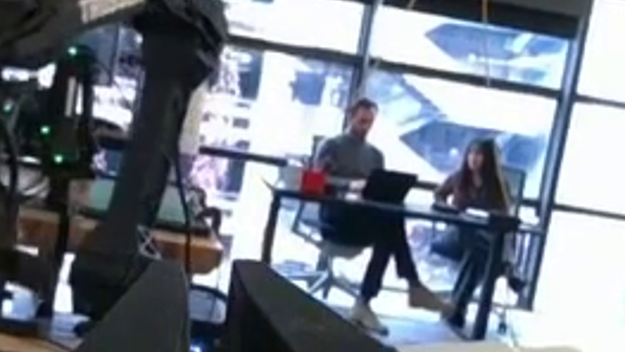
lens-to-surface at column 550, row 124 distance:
4.8 meters.
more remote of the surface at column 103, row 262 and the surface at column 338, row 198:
The surface at column 338, row 198.
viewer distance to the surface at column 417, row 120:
4.6 meters.
